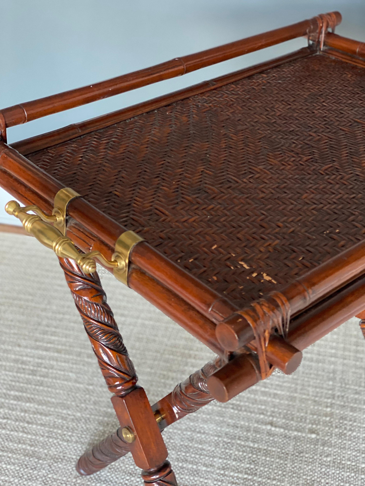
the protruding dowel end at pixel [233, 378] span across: 3 centimeters
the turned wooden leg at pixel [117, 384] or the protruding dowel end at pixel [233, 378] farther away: The turned wooden leg
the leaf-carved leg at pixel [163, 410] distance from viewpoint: 114 centimeters
